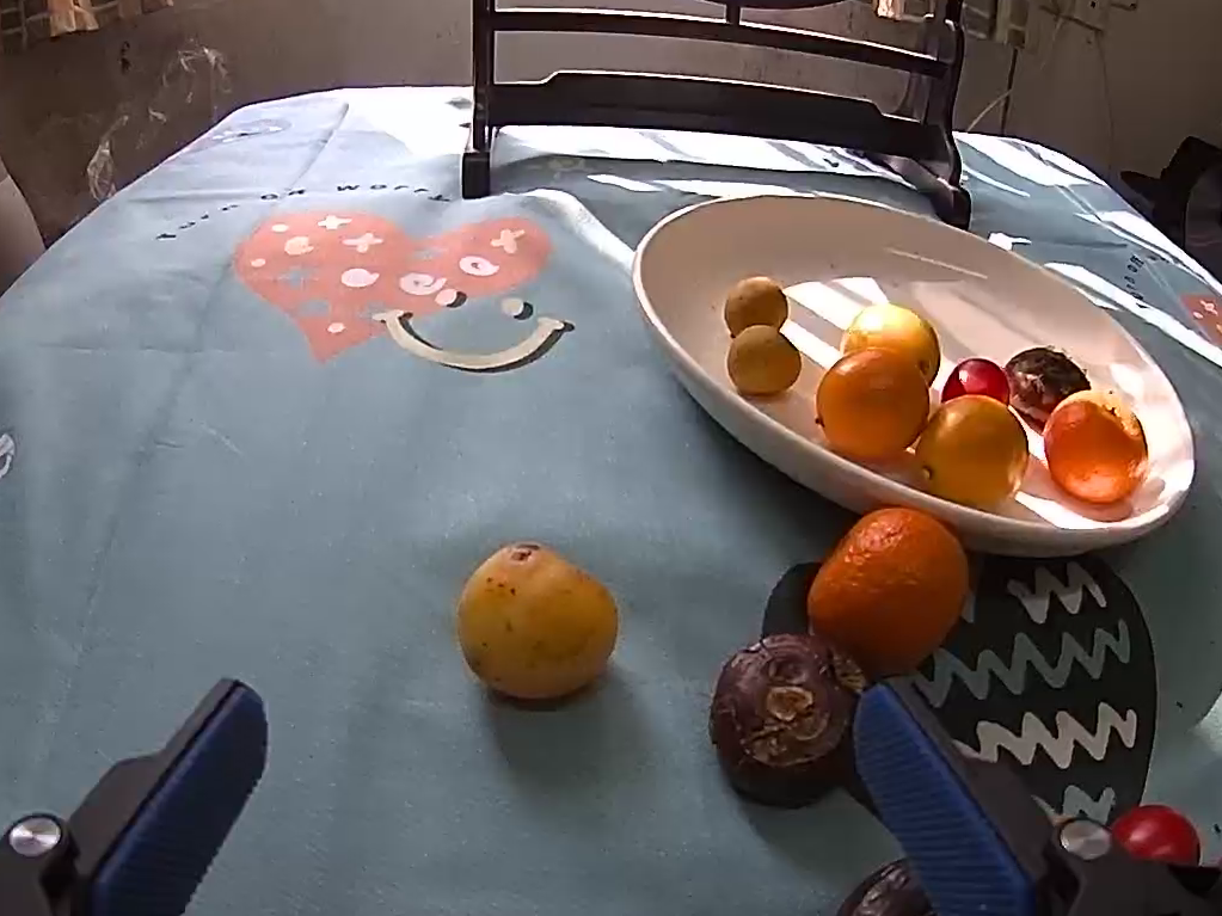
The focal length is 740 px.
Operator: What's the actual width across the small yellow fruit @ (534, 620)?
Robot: 3.9 cm
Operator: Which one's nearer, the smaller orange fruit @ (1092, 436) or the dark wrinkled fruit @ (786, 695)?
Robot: the dark wrinkled fruit
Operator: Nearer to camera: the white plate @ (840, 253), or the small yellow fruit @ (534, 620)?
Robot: the small yellow fruit
